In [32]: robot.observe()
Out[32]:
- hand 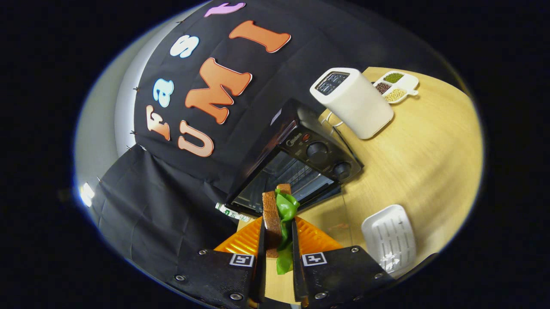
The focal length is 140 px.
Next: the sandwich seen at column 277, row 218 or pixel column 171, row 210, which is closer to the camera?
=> Out of the sandwich seen at column 277, row 218 and pixel column 171, row 210, closest to the camera is the sandwich seen at column 277, row 218.
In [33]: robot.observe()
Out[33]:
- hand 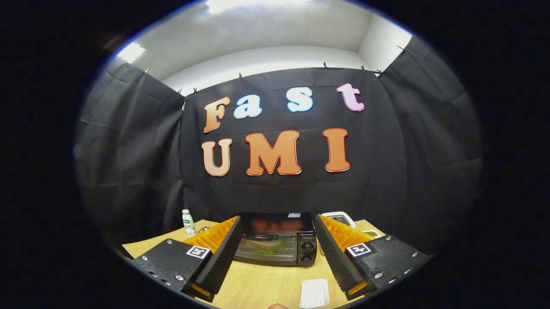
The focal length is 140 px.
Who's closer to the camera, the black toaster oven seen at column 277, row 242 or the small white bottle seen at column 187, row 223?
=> Looking at the black toaster oven seen at column 277, row 242 and the small white bottle seen at column 187, row 223, the camera sits closer to the black toaster oven.
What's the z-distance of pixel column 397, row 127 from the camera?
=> Pixel column 397, row 127 is at a depth of 69.4 centimetres.
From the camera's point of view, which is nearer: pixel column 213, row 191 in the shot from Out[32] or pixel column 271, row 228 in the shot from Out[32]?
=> Comparing pixel column 213, row 191 in the shot from Out[32] and pixel column 271, row 228 in the shot from Out[32], the smaller distance from the camera belongs to pixel column 271, row 228 in the shot from Out[32].
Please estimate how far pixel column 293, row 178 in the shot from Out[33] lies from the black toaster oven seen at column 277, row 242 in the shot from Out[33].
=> The 3D distance between pixel column 293, row 178 in the shot from Out[33] and the black toaster oven seen at column 277, row 242 in the shot from Out[33] comes to 49.1 centimetres.
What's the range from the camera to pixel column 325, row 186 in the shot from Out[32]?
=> The image puts pixel column 325, row 186 in the shot from Out[32] at a depth of 30.4 centimetres.
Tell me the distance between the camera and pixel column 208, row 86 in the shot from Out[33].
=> The range from the camera to pixel column 208, row 86 in the shot from Out[33] is 113.0 centimetres.
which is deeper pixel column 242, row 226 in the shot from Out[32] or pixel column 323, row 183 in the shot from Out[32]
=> From the camera's viewpoint, the farther of pixel column 242, row 226 in the shot from Out[32] and pixel column 323, row 183 in the shot from Out[32] is pixel column 242, row 226 in the shot from Out[32].
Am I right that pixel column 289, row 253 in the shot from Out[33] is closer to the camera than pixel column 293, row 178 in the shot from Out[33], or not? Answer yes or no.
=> yes
